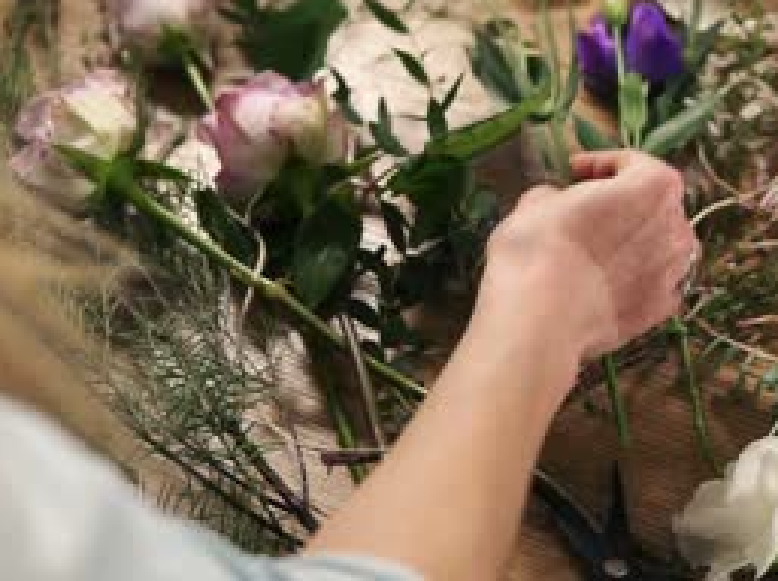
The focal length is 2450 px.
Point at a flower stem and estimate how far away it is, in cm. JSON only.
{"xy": [258, 282], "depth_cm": 104.1}
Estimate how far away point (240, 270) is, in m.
1.045
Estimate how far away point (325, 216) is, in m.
1.058
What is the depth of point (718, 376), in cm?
105.9
